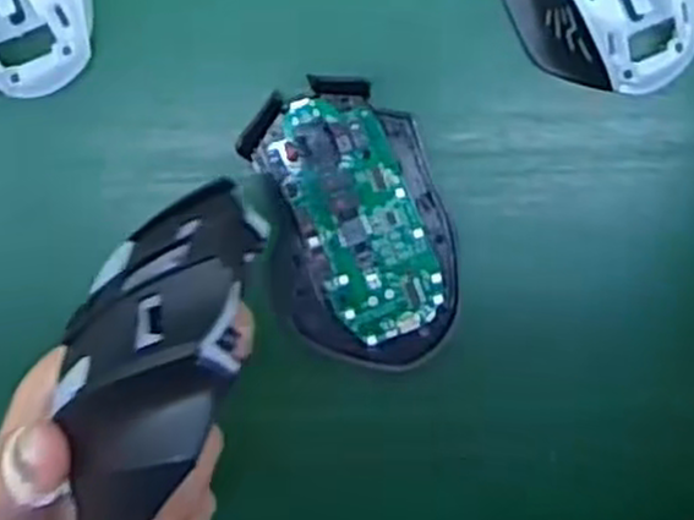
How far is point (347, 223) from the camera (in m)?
0.37
